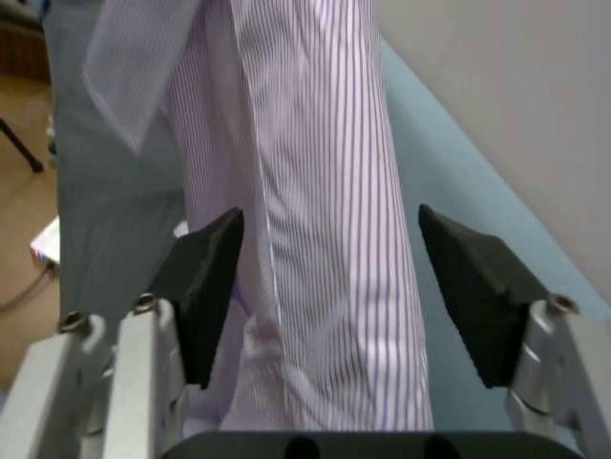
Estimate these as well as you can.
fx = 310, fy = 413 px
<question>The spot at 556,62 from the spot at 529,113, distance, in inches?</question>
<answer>2.5 inches</answer>
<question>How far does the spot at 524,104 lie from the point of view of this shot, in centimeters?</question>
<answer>53.1 centimeters</answer>
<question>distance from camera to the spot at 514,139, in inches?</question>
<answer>21.7 inches</answer>
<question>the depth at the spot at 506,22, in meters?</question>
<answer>0.539 meters</answer>
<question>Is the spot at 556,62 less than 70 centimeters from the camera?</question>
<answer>yes</answer>
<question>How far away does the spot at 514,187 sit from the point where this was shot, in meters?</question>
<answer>0.563 meters</answer>
